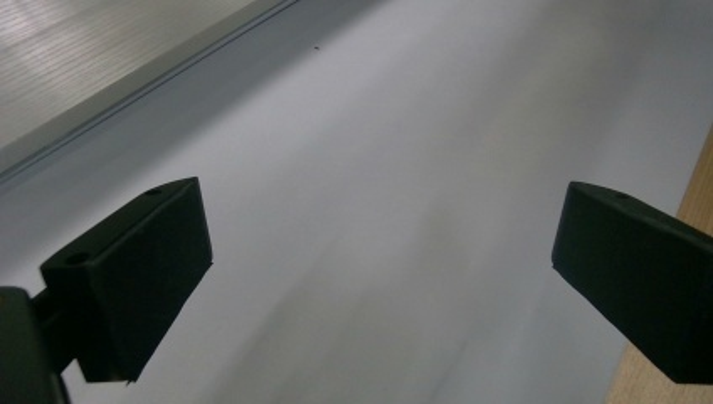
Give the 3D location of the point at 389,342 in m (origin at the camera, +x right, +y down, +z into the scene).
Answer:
(0.011, 0.049, 0.127)

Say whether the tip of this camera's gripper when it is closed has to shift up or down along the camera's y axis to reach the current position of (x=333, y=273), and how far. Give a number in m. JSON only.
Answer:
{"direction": "down", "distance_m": 0.025}

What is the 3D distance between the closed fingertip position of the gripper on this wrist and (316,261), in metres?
0.046

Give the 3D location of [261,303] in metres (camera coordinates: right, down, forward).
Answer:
(-0.035, 0.037, 0.134)

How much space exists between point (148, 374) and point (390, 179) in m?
0.117

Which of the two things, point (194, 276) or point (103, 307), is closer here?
point (103, 307)

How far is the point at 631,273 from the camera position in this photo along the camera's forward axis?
0.070 meters

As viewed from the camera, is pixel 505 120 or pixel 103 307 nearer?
pixel 103 307

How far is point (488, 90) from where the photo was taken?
7.79 inches

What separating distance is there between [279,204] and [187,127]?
68 millimetres

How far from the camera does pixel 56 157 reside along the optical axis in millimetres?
169

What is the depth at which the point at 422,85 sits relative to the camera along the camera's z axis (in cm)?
19.9

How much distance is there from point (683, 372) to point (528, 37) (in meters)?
0.216

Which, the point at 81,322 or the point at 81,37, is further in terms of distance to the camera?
the point at 81,37

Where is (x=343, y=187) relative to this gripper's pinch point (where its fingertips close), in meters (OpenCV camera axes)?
(-0.016, -0.008, 0.051)

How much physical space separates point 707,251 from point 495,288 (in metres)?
0.084

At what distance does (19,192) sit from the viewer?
0.519 ft

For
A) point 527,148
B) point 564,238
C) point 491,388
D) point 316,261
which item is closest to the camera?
point 564,238

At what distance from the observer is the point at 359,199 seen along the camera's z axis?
0.522 ft

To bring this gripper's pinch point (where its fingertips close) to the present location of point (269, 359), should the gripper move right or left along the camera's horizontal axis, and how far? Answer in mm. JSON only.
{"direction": "left", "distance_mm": 39}

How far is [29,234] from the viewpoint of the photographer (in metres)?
0.148

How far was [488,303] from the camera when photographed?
0.135 m

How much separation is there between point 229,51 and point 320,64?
0.180 feet

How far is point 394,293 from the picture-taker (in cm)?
13.7

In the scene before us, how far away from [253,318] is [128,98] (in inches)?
5.30

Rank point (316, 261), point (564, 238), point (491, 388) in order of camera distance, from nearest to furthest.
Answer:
point (564, 238), point (491, 388), point (316, 261)

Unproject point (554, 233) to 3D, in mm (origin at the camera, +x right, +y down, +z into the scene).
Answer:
(83, 13, 152)
